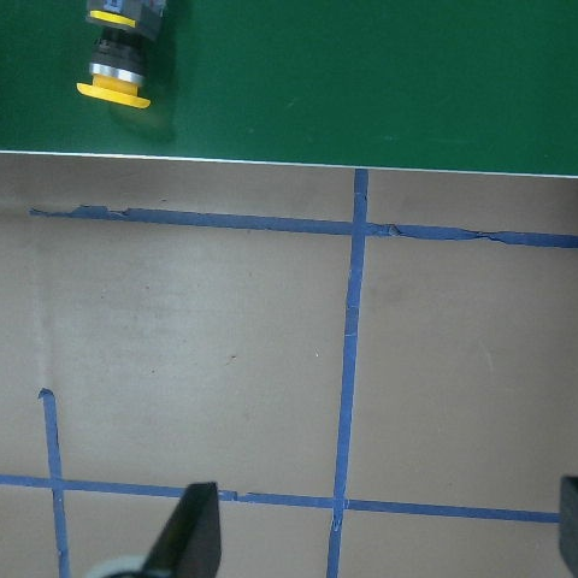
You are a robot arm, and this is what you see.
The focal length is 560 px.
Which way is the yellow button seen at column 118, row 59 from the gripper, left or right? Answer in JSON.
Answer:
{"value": "left"}
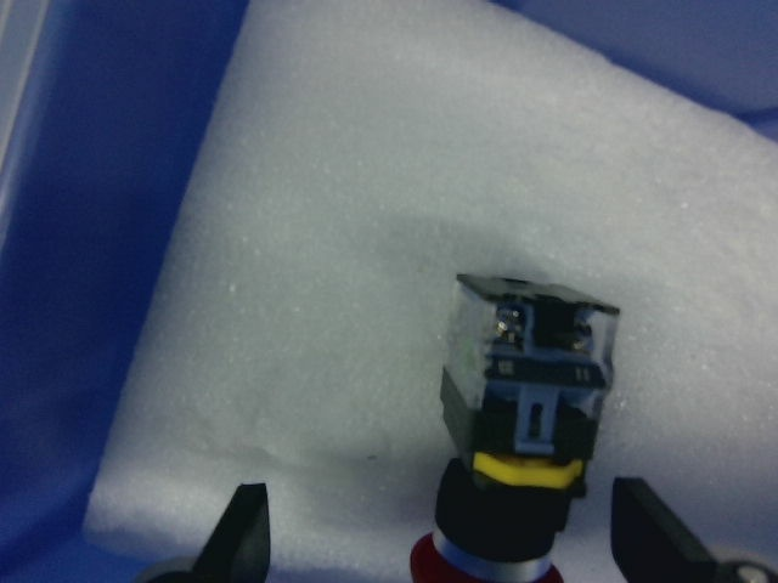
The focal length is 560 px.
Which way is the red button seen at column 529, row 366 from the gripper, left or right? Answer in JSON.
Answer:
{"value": "right"}
